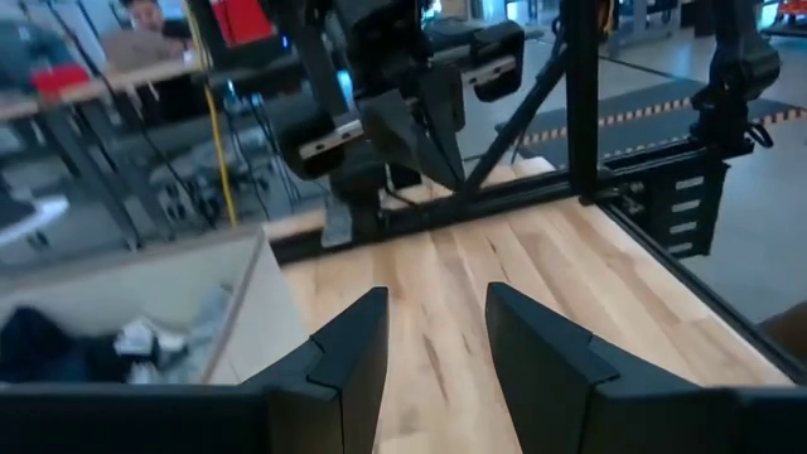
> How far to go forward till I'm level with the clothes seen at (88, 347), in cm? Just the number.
20.8
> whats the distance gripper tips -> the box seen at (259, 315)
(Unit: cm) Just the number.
24.1
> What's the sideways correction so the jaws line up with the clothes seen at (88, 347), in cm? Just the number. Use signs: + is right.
-29.7
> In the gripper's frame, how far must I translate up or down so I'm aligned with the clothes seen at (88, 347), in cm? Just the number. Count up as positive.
-16.7
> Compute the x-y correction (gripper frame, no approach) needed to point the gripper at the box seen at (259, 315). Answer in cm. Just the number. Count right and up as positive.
(-12.4, -11.2)
